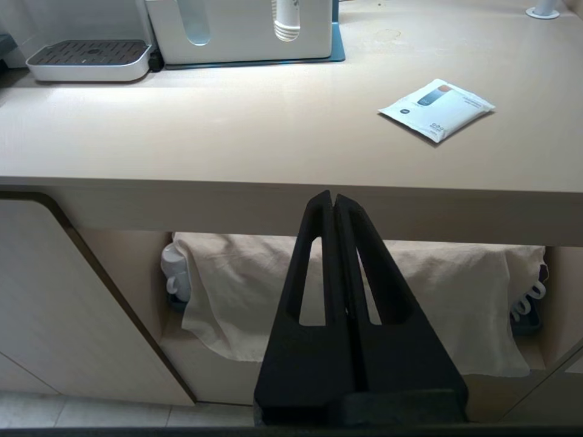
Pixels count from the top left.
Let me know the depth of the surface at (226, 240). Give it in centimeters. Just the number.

80.5

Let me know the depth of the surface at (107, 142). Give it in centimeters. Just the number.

53.0

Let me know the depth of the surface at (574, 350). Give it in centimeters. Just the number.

70.8

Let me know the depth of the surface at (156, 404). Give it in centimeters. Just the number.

117.1

